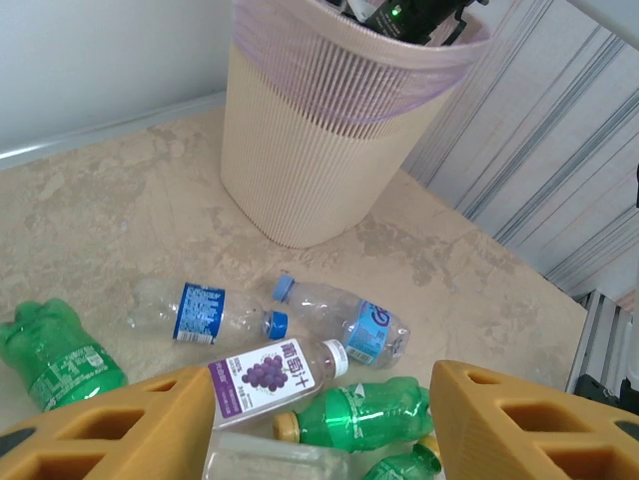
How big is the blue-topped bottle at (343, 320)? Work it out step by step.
Physical size ~ 15.9 cm
Edge pixels: (275, 286), (403, 350)
Size in pixels = sqrt((403 - 275)**2 + (350 - 286)**2) = 143 px
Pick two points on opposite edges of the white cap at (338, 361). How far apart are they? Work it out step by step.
Physical size ~ 3.6 cm
Edge pixels: (332, 340), (343, 374)
Size in pixels = sqrt((343 - 332)**2 + (374 - 340)**2) = 36 px
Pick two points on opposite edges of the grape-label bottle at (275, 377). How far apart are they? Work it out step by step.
Physical size ~ 5.8 cm
Edge pixels: (265, 346), (284, 405)
Size in pixels = sqrt((284 - 265)**2 + (405 - 346)**2) = 62 px
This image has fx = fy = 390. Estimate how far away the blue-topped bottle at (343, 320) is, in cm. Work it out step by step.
Depth = focal length * physical size / size in pixels = 390 * 15.9 / 143 = 43.4 cm
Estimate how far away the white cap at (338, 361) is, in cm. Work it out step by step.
Depth = focal length * physical size / size in pixels = 390 * 3.6 / 36 = 39.0 cm
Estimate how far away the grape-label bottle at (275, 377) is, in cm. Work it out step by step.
Depth = focal length * physical size / size in pixels = 390 * 5.8 / 62 = 36.5 cm
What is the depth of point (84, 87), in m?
0.595
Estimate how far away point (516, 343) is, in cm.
55.0
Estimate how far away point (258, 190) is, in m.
0.506
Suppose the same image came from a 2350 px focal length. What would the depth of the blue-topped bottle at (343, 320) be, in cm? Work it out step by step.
Depth = focal length * physical size / size in pixels = 2350 * 15.9 / 143 = 261.3 cm
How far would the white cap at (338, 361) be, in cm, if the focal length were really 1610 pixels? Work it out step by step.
Depth = focal length * physical size / size in pixels = 1610 * 3.6 / 36 = 161.0 cm
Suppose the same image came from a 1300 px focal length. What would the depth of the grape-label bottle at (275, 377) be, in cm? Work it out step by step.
Depth = focal length * physical size / size in pixels = 1300 * 5.8 / 62 = 121.6 cm
